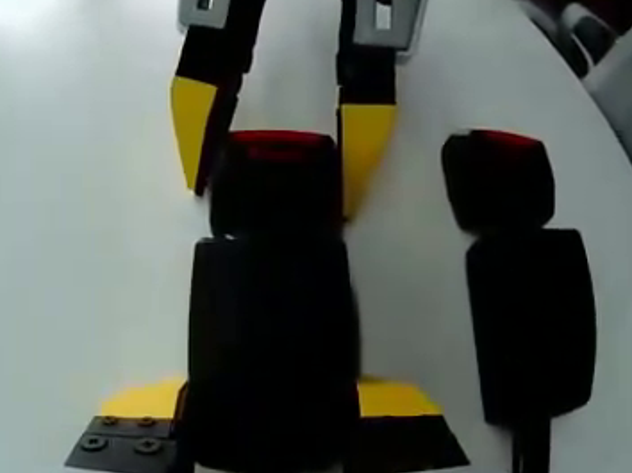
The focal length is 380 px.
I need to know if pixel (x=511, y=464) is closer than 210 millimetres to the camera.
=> Yes
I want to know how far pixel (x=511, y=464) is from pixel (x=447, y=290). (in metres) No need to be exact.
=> 0.08
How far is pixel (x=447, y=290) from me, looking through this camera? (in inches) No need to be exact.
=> 6
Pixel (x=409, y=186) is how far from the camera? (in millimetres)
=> 173
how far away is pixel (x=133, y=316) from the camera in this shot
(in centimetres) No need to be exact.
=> 13
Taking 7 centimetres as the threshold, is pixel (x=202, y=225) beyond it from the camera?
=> Yes
